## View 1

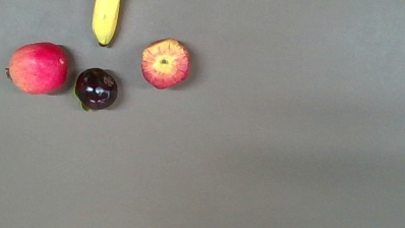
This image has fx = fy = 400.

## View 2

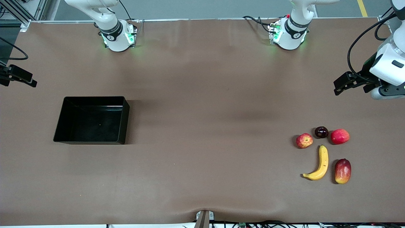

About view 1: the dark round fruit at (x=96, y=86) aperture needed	2.3 inches
